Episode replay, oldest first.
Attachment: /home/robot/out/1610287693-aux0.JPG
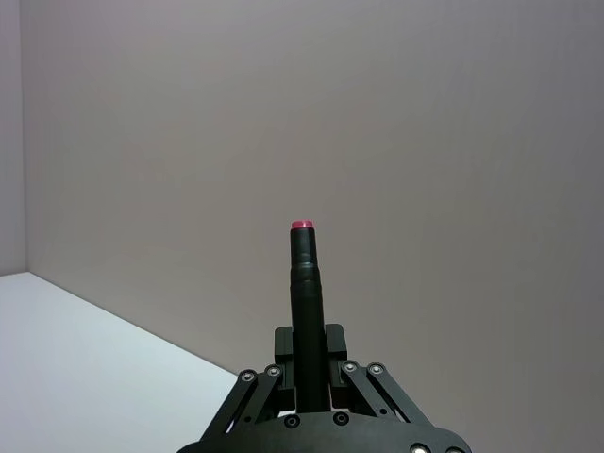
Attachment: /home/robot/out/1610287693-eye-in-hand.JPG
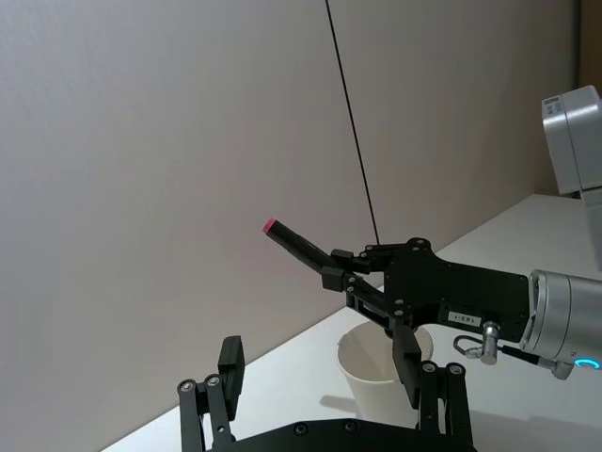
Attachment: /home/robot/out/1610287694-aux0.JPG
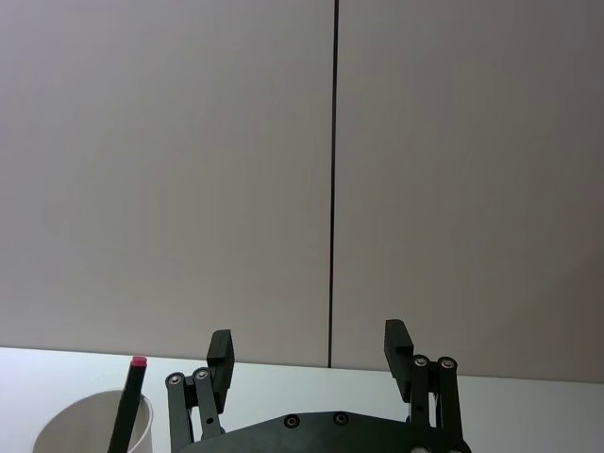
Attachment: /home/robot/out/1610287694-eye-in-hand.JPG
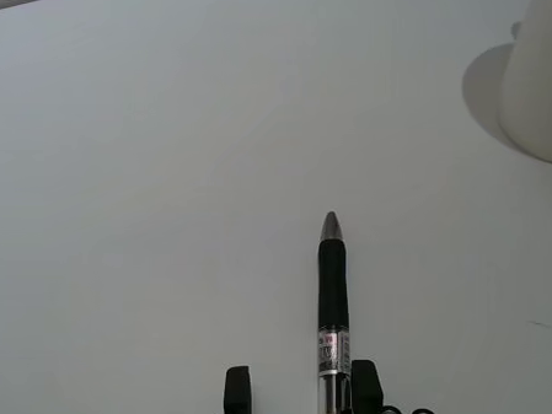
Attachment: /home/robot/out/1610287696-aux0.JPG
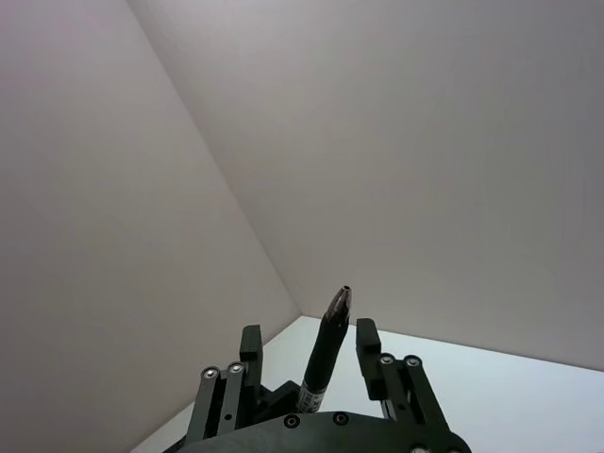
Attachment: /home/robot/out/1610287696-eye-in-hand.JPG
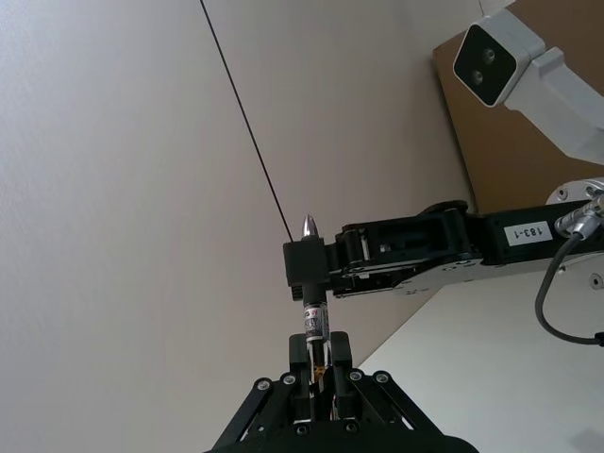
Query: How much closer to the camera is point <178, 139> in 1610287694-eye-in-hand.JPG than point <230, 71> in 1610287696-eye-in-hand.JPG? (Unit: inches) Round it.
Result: 12 inches
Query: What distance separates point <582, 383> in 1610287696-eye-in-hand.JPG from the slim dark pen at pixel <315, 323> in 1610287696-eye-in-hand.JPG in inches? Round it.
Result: approximately 18 inches
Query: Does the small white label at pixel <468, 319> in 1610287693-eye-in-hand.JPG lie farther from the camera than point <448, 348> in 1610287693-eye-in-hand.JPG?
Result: no
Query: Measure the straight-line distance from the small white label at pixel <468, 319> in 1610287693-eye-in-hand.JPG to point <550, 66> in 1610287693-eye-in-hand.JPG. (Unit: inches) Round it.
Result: approximately 29 inches
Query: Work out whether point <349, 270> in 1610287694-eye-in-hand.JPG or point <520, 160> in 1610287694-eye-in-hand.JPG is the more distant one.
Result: point <520, 160> in 1610287694-eye-in-hand.JPG
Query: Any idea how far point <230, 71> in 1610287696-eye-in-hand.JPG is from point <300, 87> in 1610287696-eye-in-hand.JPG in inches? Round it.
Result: approximately 5 inches
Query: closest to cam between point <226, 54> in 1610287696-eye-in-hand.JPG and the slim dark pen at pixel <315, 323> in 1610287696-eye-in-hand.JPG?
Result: the slim dark pen at pixel <315, 323> in 1610287696-eye-in-hand.JPG
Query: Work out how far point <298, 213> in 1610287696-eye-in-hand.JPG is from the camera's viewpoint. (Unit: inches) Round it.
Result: approximately 23 inches
